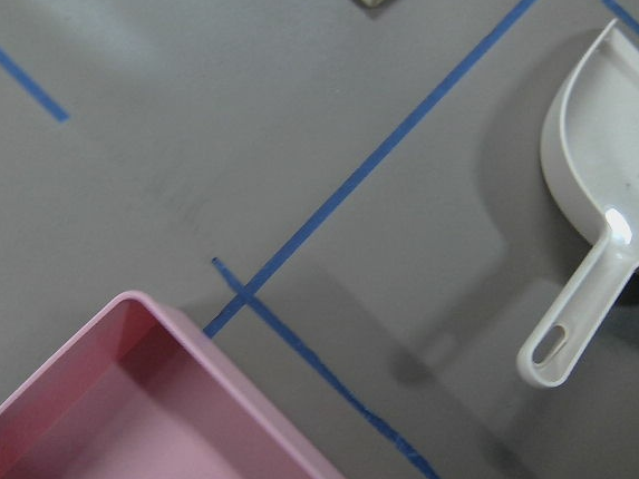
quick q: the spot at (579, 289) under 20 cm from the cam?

no

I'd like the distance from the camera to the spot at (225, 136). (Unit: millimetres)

428 mm

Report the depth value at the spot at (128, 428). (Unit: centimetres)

39.2 cm

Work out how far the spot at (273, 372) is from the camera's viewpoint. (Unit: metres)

0.405 m

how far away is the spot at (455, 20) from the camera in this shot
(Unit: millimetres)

448 mm

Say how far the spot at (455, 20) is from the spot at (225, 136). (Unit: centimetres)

22.1 cm

